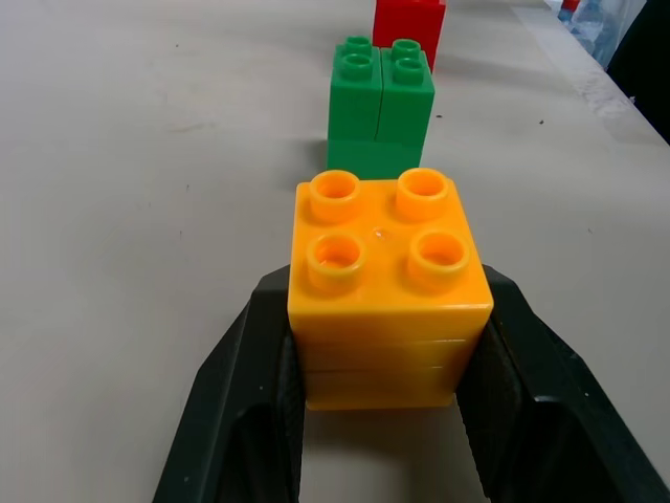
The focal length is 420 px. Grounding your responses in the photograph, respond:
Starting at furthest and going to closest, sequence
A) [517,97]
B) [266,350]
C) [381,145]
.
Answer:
[517,97] → [381,145] → [266,350]

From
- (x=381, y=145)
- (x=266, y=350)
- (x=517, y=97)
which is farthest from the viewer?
(x=517, y=97)

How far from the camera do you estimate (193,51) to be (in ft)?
0.683

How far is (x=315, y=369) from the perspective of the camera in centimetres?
7.6

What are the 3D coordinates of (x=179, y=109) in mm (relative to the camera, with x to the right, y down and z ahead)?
(-65, -59, 170)

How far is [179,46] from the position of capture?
211mm

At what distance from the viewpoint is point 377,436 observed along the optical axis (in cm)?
7.8

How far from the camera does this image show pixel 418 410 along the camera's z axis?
0.081m

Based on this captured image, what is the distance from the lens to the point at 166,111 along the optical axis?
16.9 cm

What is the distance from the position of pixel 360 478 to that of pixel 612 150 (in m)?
0.168

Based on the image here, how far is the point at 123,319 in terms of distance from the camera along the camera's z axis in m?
0.099

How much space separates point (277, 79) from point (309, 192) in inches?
5.34

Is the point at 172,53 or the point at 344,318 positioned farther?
the point at 172,53

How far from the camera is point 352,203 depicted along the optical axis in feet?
0.253

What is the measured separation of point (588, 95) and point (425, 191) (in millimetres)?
178

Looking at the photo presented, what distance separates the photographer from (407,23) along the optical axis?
0.185 m

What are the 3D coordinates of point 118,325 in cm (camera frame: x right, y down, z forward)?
(-5.2, 1.8, 9.8)

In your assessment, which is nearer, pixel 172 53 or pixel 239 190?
pixel 239 190

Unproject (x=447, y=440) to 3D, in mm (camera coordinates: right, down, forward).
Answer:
(21, 36, 77)

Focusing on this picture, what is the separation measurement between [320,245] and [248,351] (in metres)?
0.021

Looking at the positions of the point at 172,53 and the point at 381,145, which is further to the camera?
the point at 172,53

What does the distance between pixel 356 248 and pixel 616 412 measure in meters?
0.045

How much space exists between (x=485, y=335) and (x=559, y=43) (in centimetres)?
26.5
